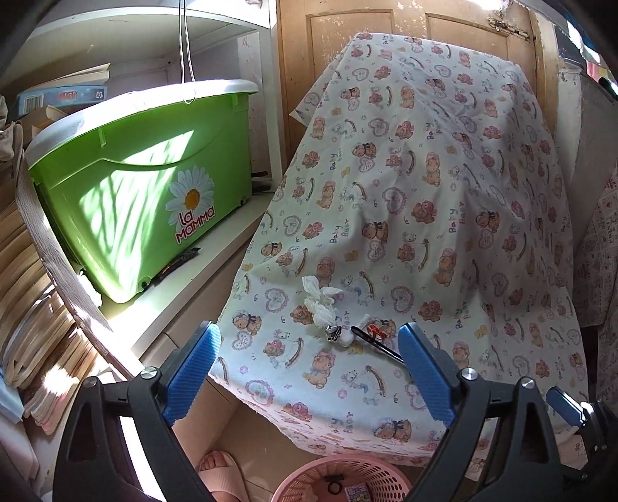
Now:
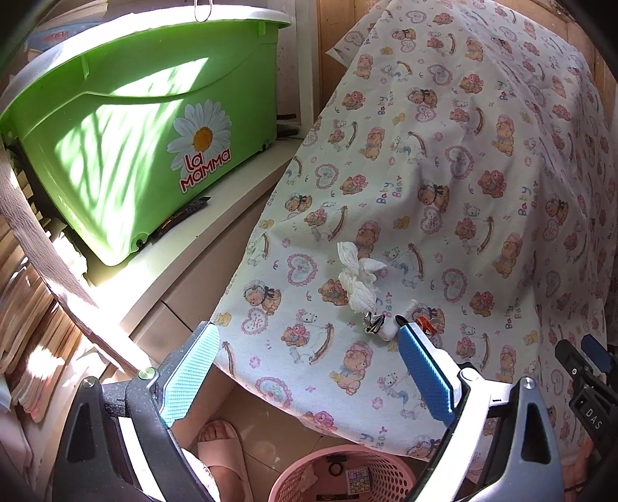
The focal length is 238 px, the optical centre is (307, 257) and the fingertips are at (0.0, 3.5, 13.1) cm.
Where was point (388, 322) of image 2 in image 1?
[345, 331]
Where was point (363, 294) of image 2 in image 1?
[323, 313]
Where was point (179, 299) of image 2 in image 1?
[178, 332]
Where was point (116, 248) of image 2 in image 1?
[126, 288]
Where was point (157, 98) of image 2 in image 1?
[156, 166]
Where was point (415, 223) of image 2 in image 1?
[363, 254]
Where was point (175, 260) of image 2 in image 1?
[175, 298]
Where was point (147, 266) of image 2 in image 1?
[152, 303]
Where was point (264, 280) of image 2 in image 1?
[248, 310]
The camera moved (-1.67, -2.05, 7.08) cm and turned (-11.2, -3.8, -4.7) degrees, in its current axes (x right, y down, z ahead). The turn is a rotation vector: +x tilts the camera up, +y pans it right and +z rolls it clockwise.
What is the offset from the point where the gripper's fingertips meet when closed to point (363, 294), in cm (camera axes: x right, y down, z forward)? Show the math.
Match in image 1: (323, 313)
Lens distortion: small
Without the rotation = (323, 313) rotated by (11.2, 3.8, 4.7) degrees = (336, 267)
Disparity in x = 336 - 363 = -27 px
Pixels from centre = 336 - 307 = 29 px
Depth = (focal length · move right - pixels from centre · move ahead) / disparity = (238 · (-1.67) - 29 · 7.08) / (-27) = (-397.46 - 205.32) / (-27) = -602.78 / (-27) = 22.3 cm
Right of the camera ≈ 5.4 cm
Down from the camera ≈ 3.5 cm
Offset = (right, down, depth) - fingertips = (5.4, 3.5, 22.3) - (0.0, 3.5, 13.1) = (5.4, 0.0, 9.2) cm
Between the fingers? no
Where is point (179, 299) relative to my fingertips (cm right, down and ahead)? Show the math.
Match in image 1: (178, 332)
Lens distortion: too large to triangulate
Depth by eye ≈ 27.7 cm
Right of the camera ≈ -16.9 cm
Down from the camera ≈ 5.4 cm
Offset = (right, down, depth) - fingertips = (-16.9, 5.4, 27.7) - (0.0, 3.5, 13.1) = (-16.9, 1.9, 14.6) cm
Between the fingers? no
